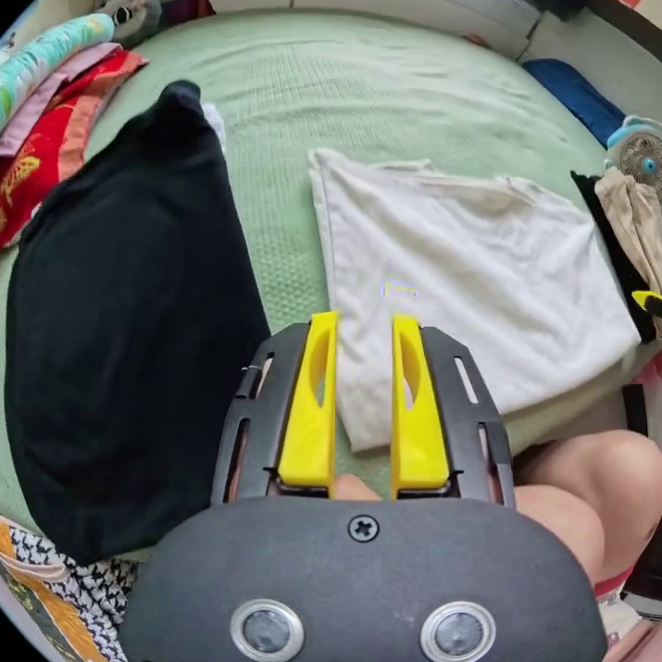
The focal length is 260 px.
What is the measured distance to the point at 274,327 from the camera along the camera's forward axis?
0.239 meters

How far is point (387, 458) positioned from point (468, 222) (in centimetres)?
30.2

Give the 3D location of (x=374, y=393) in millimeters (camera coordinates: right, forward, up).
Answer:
(40, 237, -58)

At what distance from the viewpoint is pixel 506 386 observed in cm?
24.2

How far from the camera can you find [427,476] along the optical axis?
0.060 meters

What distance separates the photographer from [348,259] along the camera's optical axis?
25.1cm

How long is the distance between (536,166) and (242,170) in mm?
546

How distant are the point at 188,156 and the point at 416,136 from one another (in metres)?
0.329

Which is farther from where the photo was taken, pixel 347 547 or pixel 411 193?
pixel 411 193

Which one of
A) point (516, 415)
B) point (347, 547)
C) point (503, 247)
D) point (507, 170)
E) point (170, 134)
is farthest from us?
point (507, 170)

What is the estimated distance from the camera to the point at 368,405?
0.234m

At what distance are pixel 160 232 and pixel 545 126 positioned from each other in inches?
37.36

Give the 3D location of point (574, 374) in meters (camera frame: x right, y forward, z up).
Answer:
(0.326, 0.248, -0.061)

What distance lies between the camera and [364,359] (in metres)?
0.240

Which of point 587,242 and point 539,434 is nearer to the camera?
point 539,434

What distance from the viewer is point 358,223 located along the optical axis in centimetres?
26.2

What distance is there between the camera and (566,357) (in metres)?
0.251
